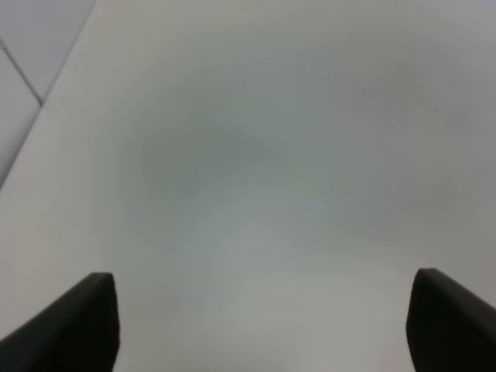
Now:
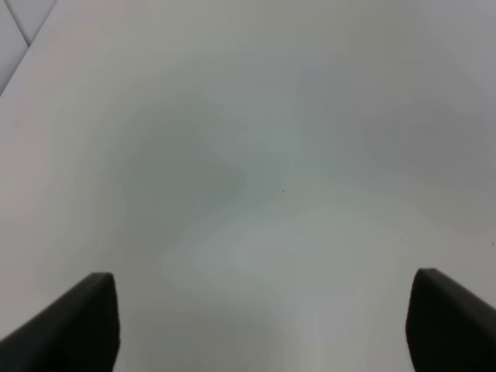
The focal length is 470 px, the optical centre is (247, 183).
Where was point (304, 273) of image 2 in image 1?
[317, 358]
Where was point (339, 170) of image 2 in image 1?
[349, 241]
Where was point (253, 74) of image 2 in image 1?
[262, 134]
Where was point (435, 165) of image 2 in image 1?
[446, 235]
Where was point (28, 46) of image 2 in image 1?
[40, 105]
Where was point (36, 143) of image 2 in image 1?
[52, 215]
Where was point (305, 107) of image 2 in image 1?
[315, 170]
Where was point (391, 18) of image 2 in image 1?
[401, 68]
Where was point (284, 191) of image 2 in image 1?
[295, 265]
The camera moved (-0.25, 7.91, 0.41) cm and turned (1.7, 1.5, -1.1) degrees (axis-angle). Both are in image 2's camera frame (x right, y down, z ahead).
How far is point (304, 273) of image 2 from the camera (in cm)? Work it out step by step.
Match in image 1: (317, 358)
Lens distortion: small
Corrected for the turn = (317, 358) rotated by (-1.7, -1.5, 1.1) degrees = (302, 375)
Shift in y = 375 - 273 = 102 px
Pixels from centre = 375 - 183 = 192 px
Depth = (focal length * move down - pixels from centre * move ahead) / shift = (470 * 7.91 - 192 * 0.41) / 102 = (3717.7 - 78.72) / 102 = 3638.98 / 102 = 35.7 cm
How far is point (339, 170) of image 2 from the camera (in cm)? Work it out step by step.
Match in image 1: (349, 241)
Lens distortion: small
Corrected for the turn = (349, 241) rotated by (-1.7, -1.5, 1.1) degrees = (335, 257)
Shift in y = 257 - 170 = 87 px
Pixels from centre = 257 - 183 = 74 px
Depth = (focal length * move down - pixels from centre * move ahead) / shift = (470 * 7.91 - 74 * 0.41) / 87 = (3717.7 - 30.34) / 87 = 3687.36 / 87 = 42.4 cm
